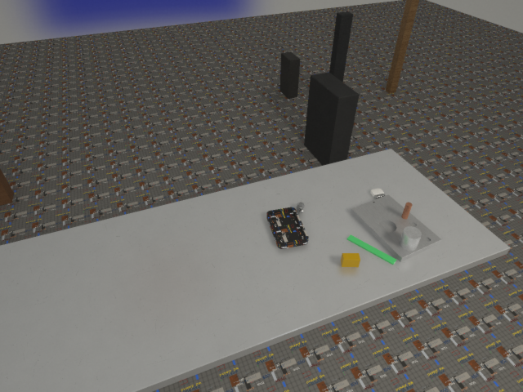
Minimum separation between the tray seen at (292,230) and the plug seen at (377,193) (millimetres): 265
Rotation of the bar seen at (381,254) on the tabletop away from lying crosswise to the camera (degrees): 40
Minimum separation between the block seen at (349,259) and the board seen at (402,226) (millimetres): 99
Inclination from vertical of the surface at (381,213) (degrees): 90
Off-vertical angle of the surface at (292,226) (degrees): 90
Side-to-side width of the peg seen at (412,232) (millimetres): 46
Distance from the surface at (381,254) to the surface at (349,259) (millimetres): 108
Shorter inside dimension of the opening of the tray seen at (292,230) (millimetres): 72
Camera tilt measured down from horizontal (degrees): 41
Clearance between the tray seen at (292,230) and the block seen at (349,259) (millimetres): 102
